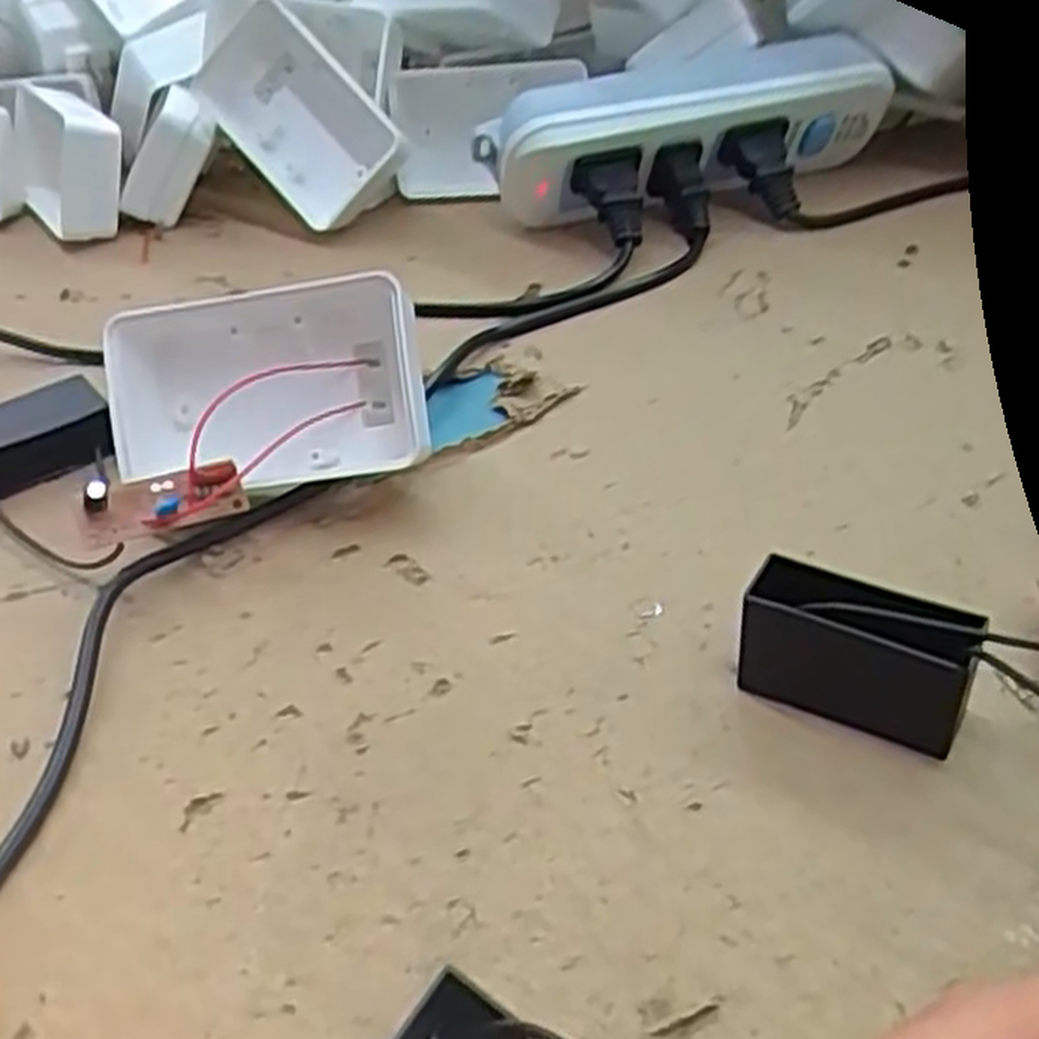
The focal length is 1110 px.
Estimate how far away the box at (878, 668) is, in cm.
24.5
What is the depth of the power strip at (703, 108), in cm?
47.0
